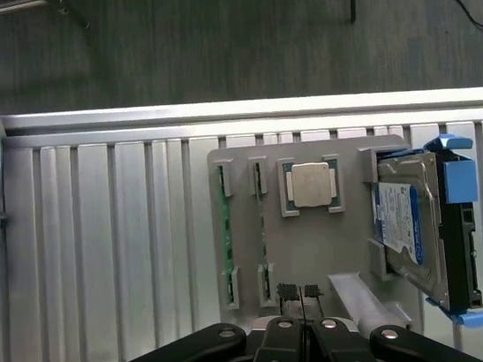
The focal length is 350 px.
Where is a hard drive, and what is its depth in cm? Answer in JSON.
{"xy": [425, 192], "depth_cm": 23.5}
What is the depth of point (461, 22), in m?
1.247
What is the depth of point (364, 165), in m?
0.356
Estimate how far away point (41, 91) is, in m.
1.186
